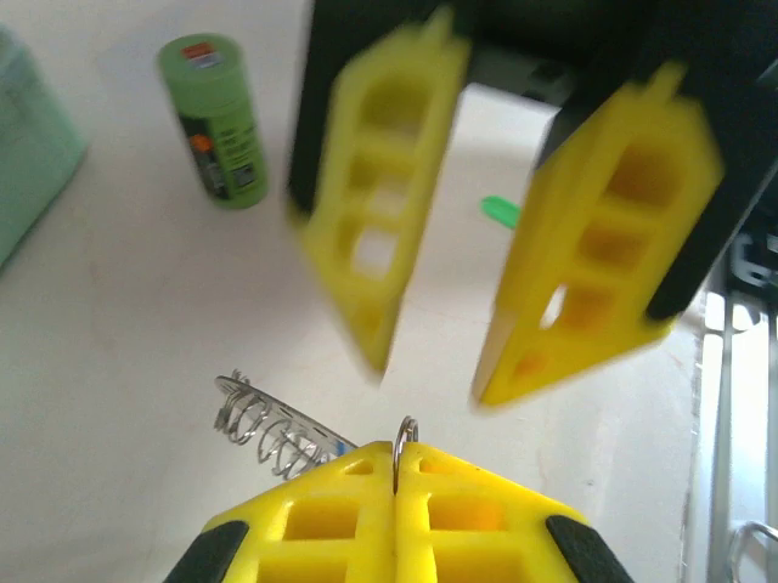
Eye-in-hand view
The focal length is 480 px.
estimated depth of the green cylinder located at 201,66: 27.4 cm
the green cylinder located at 201,66 sideways distance from gripper: left 11.2 cm
vertical aim offset for the green cylinder located at 201,66, gripper frame: up 7.0 cm
